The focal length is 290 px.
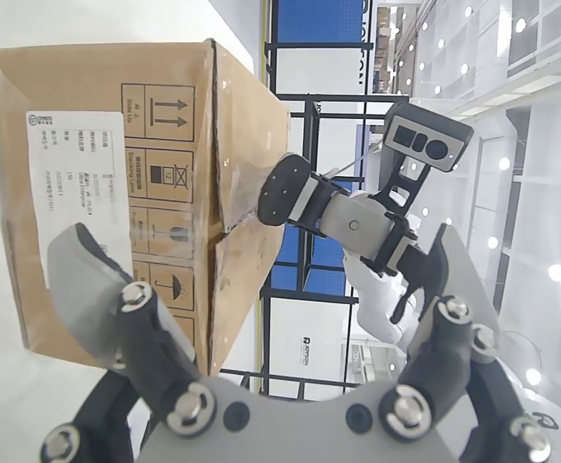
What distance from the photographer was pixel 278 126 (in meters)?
0.373

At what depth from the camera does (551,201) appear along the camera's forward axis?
3.906 meters

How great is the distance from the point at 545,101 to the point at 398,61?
2452 millimetres

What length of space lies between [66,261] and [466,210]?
6.126 m

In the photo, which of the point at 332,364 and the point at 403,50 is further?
the point at 403,50

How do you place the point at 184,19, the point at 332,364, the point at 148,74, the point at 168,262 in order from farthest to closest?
the point at 332,364 → the point at 184,19 → the point at 168,262 → the point at 148,74

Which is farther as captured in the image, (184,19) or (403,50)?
(403,50)

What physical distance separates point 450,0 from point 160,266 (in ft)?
20.886

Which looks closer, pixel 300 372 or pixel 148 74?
pixel 148 74

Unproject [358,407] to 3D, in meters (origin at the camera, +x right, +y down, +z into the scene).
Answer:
(0.017, 0.038, 0.062)

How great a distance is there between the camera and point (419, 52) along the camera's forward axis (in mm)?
4831

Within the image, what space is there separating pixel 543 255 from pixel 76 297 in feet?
19.055

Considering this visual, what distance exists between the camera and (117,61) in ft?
0.559

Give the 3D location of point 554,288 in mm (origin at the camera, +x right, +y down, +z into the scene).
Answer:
(3870, 823, 3729)

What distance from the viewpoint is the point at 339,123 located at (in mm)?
2898

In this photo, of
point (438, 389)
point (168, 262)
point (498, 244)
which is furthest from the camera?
point (498, 244)

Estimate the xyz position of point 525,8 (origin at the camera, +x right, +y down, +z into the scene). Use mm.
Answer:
(3371, -3075, 3344)

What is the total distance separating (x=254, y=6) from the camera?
251.4 cm

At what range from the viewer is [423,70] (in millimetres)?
4916

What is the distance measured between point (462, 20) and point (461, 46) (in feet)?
1.349

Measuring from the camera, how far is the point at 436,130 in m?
0.220

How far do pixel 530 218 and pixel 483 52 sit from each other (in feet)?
8.792

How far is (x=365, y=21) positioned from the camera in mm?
2671
